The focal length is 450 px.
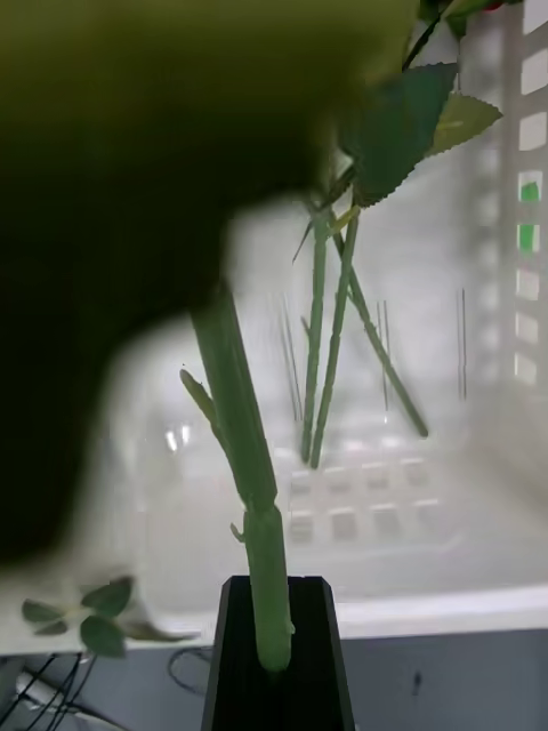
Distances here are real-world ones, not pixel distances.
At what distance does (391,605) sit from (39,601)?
0.328 m

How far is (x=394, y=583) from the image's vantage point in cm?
22.2

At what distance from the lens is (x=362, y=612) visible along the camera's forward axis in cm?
21.5

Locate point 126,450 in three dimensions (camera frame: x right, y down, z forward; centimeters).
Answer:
(-10.4, 6.1, 32.8)

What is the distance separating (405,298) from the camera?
0.274m

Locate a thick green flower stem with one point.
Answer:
(246, 458)

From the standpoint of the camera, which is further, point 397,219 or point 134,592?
point 134,592

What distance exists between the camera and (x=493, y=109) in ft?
0.753

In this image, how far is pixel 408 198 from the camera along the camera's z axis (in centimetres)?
25.5

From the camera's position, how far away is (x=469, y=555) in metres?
0.228

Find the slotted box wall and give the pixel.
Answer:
(508, 239)

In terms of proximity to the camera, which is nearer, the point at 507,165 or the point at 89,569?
the point at 507,165

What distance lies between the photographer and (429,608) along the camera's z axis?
0.213 metres

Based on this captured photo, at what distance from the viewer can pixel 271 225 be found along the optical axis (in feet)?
0.851

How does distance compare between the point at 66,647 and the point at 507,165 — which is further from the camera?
the point at 66,647

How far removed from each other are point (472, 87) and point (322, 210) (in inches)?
3.88

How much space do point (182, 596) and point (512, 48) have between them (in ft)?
1.085

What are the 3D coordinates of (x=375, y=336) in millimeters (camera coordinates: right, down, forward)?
(67, -19, 282)

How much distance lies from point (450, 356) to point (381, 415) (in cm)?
5.8
